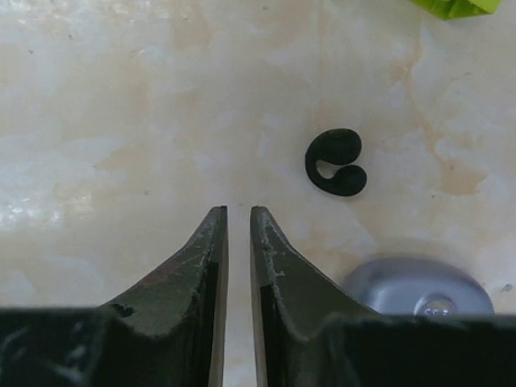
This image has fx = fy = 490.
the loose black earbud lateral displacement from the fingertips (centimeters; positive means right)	4
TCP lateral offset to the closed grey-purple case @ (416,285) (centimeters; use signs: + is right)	7
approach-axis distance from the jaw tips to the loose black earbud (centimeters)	4
